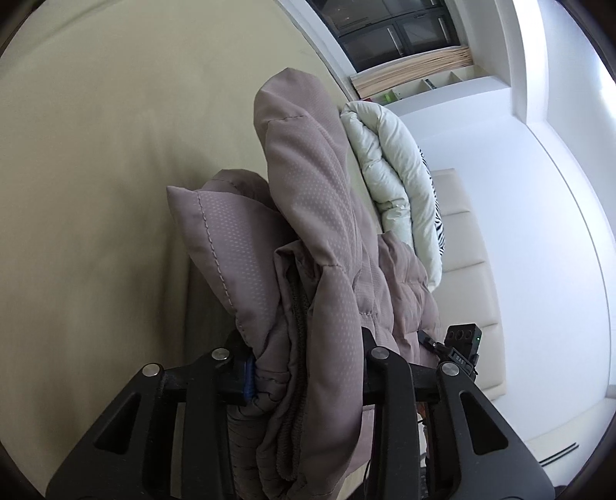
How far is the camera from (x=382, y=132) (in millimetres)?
846

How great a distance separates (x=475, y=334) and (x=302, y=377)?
494 millimetres

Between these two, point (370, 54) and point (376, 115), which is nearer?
point (376, 115)

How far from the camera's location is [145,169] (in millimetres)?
125

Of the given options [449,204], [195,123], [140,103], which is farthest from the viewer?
[449,204]

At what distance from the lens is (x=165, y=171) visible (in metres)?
0.14

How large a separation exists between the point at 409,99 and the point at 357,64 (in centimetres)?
78.8

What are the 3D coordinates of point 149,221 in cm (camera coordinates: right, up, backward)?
(-9.4, 1.6, -12.4)

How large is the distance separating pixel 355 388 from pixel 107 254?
132 mm

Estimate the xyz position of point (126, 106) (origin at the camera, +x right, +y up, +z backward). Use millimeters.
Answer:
(-124, 100, -111)

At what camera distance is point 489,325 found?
3.797ft

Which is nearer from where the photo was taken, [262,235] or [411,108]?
[262,235]

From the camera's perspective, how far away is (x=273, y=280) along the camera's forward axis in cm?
9.6

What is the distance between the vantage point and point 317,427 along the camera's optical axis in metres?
0.07

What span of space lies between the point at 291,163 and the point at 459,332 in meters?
0.54

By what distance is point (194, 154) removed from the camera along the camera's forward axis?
0.16 m

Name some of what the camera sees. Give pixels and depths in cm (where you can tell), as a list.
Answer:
- striped cushion (438, 215): 87.1 cm
- bed (96, 173)

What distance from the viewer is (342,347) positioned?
0.07 meters
